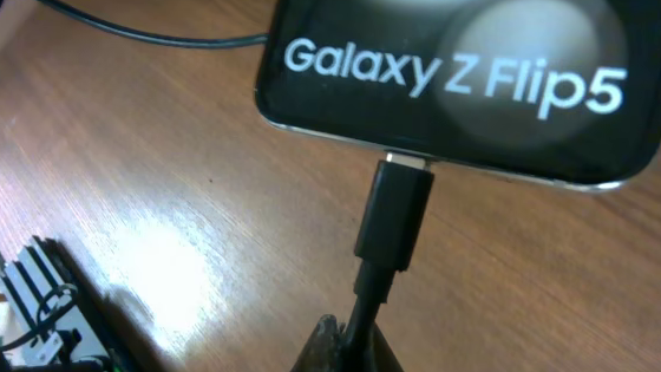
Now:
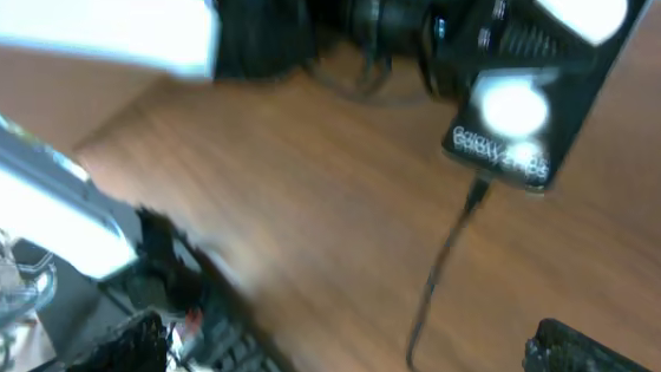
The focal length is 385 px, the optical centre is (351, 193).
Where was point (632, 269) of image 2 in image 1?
out of view
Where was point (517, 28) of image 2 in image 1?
out of view
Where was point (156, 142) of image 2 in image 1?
[38, 115]
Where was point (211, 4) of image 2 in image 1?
out of view
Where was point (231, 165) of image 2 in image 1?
[145, 153]
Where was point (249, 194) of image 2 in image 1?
[174, 203]
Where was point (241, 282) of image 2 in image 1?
[174, 361]
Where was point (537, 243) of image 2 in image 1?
out of view
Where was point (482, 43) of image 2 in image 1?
out of view
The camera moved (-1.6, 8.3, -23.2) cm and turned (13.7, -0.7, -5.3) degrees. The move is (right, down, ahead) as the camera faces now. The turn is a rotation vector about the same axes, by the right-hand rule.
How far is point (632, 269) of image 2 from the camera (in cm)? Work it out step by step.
Same point in image 1: out of view, so can't triangulate
Estimated depth ~ 38.8 cm
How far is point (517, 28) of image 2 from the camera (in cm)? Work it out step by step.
Same point in image 1: out of view, so can't triangulate
Estimated depth ~ 23.5 cm
